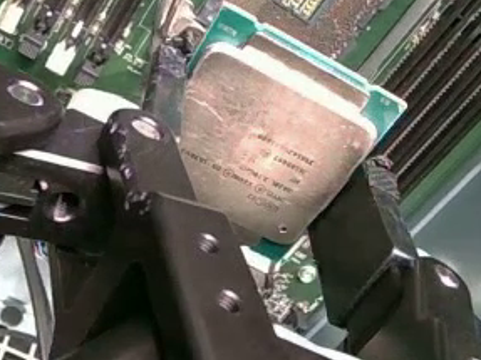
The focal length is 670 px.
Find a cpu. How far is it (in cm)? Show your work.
Pixel: (272, 156)
Endpoints: (184, 84), (345, 181)
Size in the image = sqrt((345 - 184)^2 + (181 - 84)^2) = 188 px
Actual size ≈ 4.2 cm
Distance = focal length * actual size / size in the image = 670 * 4.2 / 188 = 15.0 cm
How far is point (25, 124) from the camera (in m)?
0.10
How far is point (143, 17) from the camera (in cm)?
22.5
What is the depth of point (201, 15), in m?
0.22
